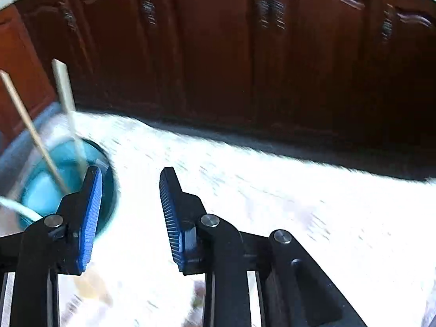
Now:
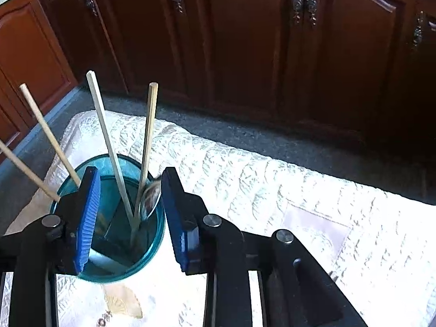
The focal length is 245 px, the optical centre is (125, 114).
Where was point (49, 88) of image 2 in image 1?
[29, 102]
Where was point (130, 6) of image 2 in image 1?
[105, 20]
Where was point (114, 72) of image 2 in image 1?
[92, 86]
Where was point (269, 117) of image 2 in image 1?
[243, 122]
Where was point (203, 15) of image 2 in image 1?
[174, 26]
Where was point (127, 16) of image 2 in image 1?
[103, 29]
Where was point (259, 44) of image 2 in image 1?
[229, 50]
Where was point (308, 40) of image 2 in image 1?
[277, 44]
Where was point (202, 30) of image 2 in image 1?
[174, 40]
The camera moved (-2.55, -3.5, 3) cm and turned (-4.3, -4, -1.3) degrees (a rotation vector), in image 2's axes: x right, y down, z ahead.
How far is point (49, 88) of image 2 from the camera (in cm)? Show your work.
Same point in image 1: (29, 102)
Lens distortion: too large to triangulate
Estimated depth ≈ 134.9 cm
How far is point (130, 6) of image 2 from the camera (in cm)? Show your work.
Same point in image 1: (105, 20)
Lens distortion: too large to triangulate
Estimated depth ≈ 88.1 cm
